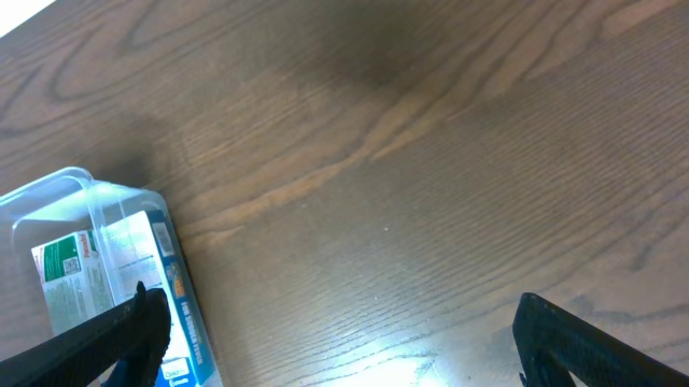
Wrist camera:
Q: In this wrist-cam shot, is the container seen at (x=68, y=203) right of the fingers?
A: No
Q: How far ahead of the fingertips is the container, measured along the gripper's pointing direction (inches)? Leave out the unit.
A: 9.6
